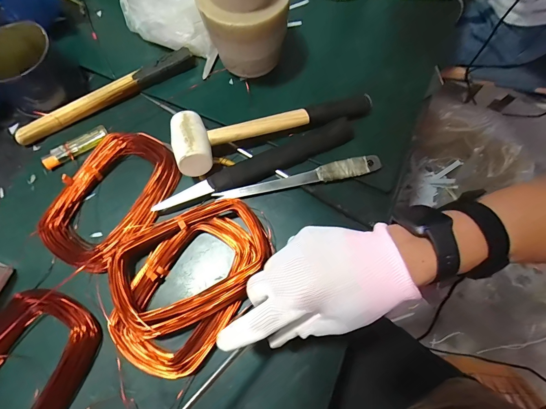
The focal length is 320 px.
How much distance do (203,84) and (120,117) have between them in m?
0.125

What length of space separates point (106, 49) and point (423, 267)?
519mm

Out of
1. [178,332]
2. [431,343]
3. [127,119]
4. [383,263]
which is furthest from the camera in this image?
[431,343]

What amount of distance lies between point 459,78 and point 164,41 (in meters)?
0.834

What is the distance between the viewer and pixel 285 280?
0.249 m

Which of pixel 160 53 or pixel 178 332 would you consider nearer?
pixel 178 332

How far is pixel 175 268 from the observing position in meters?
0.522

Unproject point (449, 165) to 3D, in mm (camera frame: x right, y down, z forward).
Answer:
(522, -116, 937)

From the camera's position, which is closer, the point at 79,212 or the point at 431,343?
the point at 79,212

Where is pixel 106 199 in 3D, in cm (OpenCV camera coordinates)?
(-21.6, -0.6, 41.1)

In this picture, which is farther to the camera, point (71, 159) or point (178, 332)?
point (71, 159)

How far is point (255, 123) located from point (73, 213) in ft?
0.834

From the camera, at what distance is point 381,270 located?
0.236m

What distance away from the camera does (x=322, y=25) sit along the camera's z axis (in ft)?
1.664

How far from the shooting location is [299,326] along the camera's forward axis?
0.852 ft

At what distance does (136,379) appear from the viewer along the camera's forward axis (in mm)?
344

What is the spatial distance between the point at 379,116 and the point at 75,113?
418mm

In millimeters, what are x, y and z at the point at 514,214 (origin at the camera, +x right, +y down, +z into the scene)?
(269, 11, 353)

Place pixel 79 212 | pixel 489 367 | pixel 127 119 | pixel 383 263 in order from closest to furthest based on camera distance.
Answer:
pixel 383 263, pixel 79 212, pixel 127 119, pixel 489 367

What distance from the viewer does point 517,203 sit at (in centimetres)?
33.6

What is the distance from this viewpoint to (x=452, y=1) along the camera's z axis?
50.4 centimetres

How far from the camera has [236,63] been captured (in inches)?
16.80

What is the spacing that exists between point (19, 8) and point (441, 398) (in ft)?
2.599
